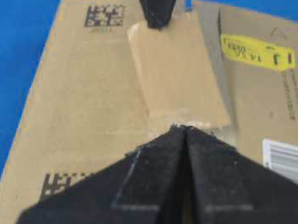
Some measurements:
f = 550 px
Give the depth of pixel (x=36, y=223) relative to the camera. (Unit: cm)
9.3
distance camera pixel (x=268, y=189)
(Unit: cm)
10.5
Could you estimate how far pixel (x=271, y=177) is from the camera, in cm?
11.2
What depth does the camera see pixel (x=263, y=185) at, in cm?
10.7
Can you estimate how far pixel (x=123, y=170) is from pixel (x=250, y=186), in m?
0.029
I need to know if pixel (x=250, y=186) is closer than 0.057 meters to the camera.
No
